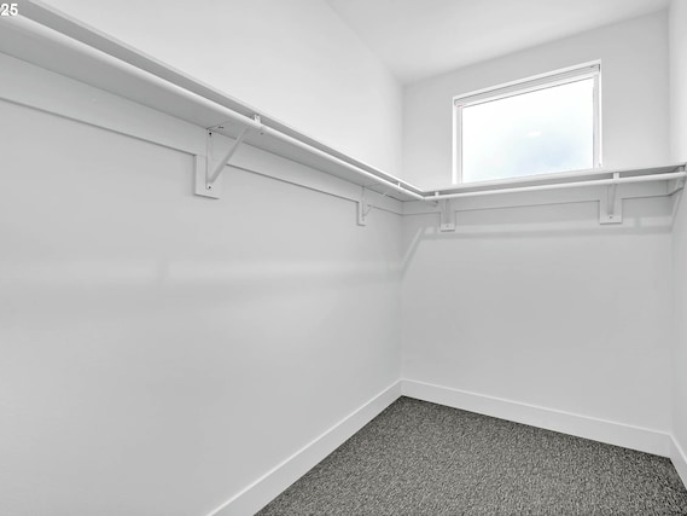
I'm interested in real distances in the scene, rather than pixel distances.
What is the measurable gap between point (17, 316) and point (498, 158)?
2.62m

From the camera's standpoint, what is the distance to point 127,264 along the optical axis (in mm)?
1063

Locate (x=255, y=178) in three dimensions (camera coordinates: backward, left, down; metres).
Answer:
(-1.48, 0.37, -0.34)

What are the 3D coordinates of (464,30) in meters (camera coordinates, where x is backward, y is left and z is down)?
(-2.10, -0.74, -1.39)

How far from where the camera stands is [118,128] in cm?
103

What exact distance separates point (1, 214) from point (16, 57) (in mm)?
373

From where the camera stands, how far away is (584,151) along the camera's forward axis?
2168 millimetres

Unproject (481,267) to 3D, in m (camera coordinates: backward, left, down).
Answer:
(-2.42, -0.97, 0.07)

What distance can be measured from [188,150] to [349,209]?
3.49 feet

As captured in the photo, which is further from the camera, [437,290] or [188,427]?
[437,290]

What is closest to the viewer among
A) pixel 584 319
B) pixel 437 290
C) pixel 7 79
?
pixel 7 79

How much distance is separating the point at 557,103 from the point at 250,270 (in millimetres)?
2252

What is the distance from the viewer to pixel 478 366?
243 cm

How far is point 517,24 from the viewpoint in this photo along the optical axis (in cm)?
205

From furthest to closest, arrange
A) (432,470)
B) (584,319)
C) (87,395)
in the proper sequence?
(584,319), (432,470), (87,395)

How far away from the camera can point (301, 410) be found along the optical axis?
68.1 inches

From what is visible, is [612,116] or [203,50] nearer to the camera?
[203,50]

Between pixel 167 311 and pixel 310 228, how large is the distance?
2.70ft

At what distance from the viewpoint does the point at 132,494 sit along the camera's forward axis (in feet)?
3.54

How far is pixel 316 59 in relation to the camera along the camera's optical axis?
186 cm

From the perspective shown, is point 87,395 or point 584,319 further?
point 584,319

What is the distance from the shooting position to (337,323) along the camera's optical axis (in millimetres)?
2000

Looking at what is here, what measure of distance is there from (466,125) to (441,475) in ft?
7.55
